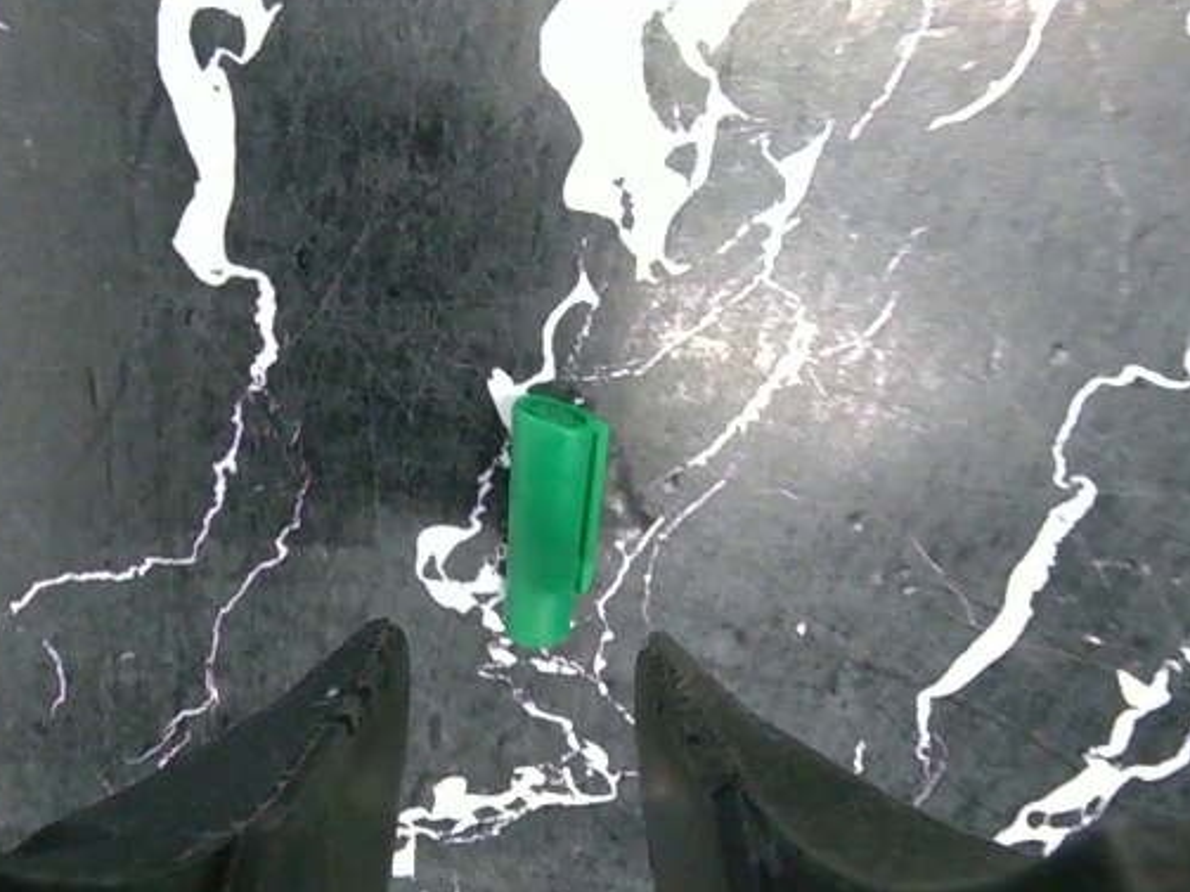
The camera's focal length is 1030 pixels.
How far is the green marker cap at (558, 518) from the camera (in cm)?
15.7
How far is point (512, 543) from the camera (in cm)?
15.7
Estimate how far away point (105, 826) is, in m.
0.076
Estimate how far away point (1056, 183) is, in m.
0.140
